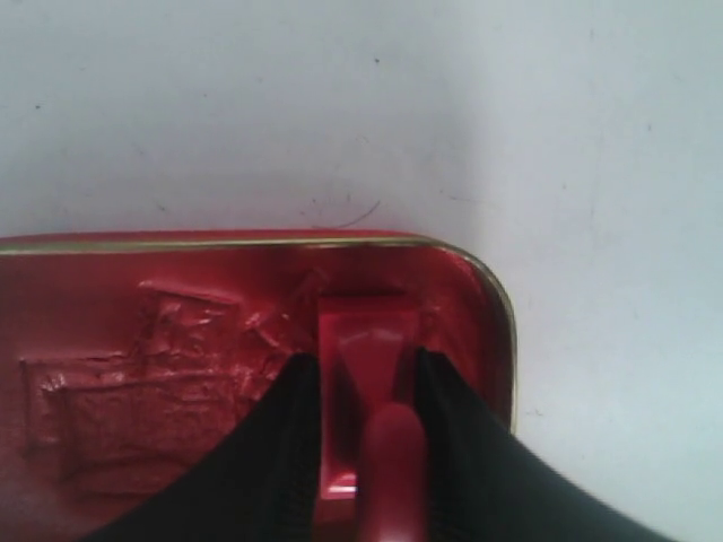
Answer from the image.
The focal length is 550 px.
What's the distance to the red stamp at pixel column 368, row 373 from the camera position?
Options: 111 millimeters | 52 millimeters | 24 millimeters | 236 millimeters
Answer: 111 millimeters
Measure pixel column 84, row 312 to the red stamp at pixel column 368, row 373, straight line.
Options: 225 millimeters | 36 millimeters | 122 millimeters | 66 millimeters
Answer: 66 millimeters
Pixel column 166, row 117 vs pixel column 206, row 522: how much deeper into the scene is the first?
Options: 32 millimeters | 131 millimeters | 64 millimeters
Answer: 64 millimeters
If you measured from the camera, would pixel column 24, row 453 or pixel column 719, row 123 be closer?
Options: pixel column 24, row 453 | pixel column 719, row 123
Answer: pixel column 24, row 453
Give the 3D distance separating pixel column 206, row 522 and pixel column 350, row 461.
Options: 53 millimeters | 128 millimeters | 35 millimeters | 83 millimeters
Answer: 53 millimeters
Kindly provide the distance between pixel column 166, row 117 and pixel column 24, row 453.
Options: 735 millimeters | 83 millimeters | 355 millimeters | 171 millimeters
Answer: 83 millimeters
